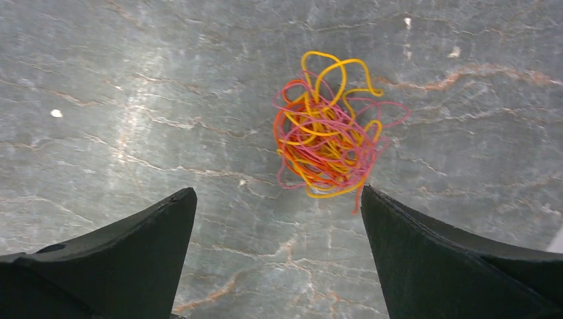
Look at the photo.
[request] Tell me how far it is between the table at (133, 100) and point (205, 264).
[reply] Around 15.8cm.
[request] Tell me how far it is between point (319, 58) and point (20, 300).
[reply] Around 22.0cm.
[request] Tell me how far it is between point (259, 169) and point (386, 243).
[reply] Around 14.8cm.
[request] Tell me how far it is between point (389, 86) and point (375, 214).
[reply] Around 14.5cm.
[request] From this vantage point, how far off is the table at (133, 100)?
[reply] Around 22.9cm.
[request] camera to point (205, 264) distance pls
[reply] Around 26.8cm.
